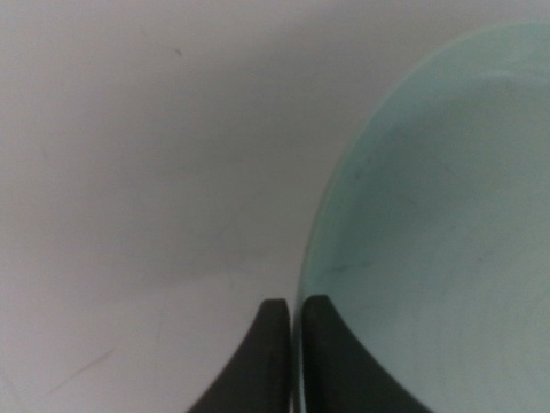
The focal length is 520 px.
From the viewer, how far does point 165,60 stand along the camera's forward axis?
15.2 centimetres

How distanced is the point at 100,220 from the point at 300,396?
6.8 cm

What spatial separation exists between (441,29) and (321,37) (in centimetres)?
4.2

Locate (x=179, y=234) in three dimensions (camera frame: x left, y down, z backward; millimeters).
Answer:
(26, 8, -141)

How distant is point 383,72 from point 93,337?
11.4 cm

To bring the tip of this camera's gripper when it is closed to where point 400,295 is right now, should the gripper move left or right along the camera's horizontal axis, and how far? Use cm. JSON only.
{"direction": "right", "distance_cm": 2.7}

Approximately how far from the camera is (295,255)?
14.5 cm

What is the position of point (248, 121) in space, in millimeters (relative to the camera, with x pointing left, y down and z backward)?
(8, -25, -152)

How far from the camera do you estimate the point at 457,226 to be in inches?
5.73

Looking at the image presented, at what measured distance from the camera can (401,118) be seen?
0.487 ft

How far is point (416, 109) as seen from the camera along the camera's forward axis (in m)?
0.149

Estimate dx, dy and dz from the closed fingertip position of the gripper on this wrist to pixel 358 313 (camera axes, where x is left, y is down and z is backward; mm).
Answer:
(-15, 0, -20)

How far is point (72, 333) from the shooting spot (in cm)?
13.1

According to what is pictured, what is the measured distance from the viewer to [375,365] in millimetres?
86

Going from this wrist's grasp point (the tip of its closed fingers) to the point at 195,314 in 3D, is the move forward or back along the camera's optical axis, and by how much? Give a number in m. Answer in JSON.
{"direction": "forward", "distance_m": 0.019}

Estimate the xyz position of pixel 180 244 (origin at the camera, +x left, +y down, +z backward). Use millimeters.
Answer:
(26, 10, -141)

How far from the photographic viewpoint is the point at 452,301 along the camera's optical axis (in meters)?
0.143

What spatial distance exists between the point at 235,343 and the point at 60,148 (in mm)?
70

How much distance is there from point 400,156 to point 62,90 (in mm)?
95

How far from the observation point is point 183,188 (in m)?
0.144

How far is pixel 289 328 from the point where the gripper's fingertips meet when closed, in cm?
1.7
